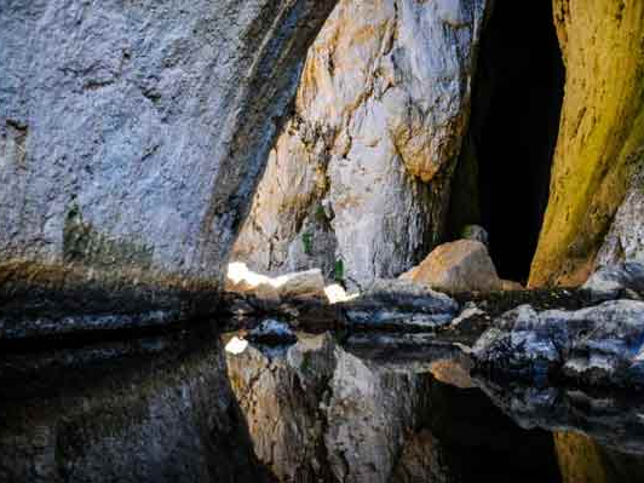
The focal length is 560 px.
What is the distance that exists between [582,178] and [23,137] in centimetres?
597

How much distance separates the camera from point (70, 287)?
133 inches

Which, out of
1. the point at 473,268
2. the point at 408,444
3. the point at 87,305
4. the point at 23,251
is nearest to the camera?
the point at 408,444

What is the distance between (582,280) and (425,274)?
2327mm

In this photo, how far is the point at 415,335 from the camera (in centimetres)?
481

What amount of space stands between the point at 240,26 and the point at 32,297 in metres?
2.18

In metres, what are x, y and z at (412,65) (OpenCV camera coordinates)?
(1.53, -2.97, 9.38)

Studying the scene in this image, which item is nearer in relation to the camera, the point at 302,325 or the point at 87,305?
the point at 87,305

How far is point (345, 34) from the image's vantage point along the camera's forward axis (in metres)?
9.64

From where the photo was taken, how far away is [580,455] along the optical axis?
159 centimetres

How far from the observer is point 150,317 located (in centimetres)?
426

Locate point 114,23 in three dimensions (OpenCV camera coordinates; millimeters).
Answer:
(-1168, -1227, 3143)

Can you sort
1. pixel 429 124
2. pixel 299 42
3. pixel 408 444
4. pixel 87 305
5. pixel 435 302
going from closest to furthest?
1. pixel 408 444
2. pixel 87 305
3. pixel 299 42
4. pixel 435 302
5. pixel 429 124

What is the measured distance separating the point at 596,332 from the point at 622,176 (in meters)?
3.17

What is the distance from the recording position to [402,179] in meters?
9.65

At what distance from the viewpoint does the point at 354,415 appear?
2147 mm

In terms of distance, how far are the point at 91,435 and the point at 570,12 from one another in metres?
8.26

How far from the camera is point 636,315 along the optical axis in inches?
110

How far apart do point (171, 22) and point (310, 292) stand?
144 inches

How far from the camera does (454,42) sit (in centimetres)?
946

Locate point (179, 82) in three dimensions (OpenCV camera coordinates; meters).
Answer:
(-0.95, -1.06, 3.72)

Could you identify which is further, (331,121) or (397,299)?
(331,121)

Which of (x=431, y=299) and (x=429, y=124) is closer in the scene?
(x=431, y=299)
